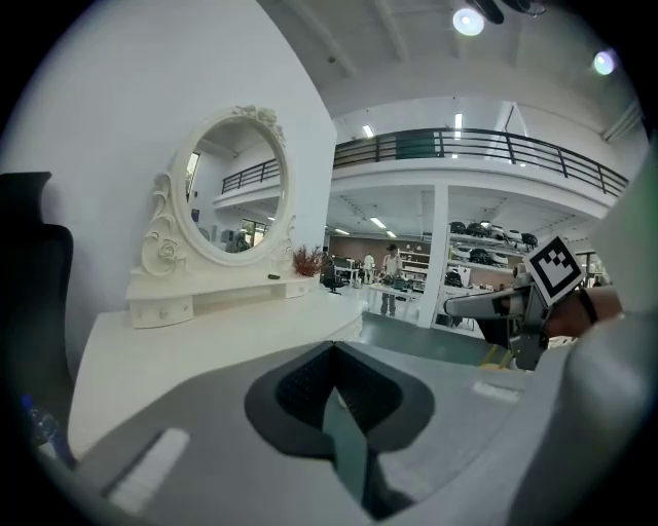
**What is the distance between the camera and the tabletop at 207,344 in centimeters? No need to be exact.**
The depth is 27 cm.

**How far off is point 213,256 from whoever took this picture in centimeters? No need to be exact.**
Its depth is about 47 cm.

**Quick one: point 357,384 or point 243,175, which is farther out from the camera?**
point 243,175

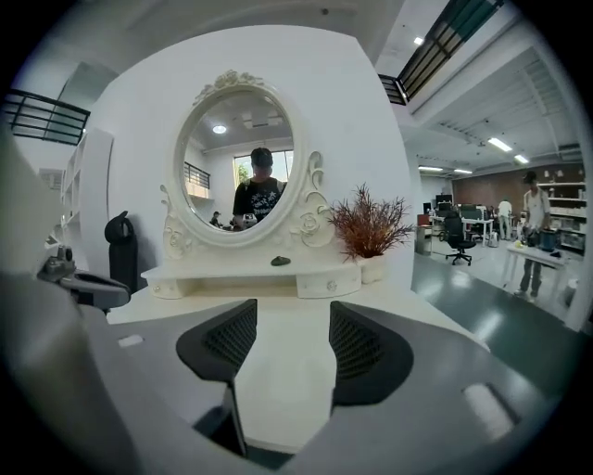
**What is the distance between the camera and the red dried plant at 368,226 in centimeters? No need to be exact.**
The depth is 35 cm.

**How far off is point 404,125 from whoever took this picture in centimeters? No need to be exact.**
Its depth is about 167 cm.

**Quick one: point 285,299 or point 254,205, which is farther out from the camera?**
point 254,205

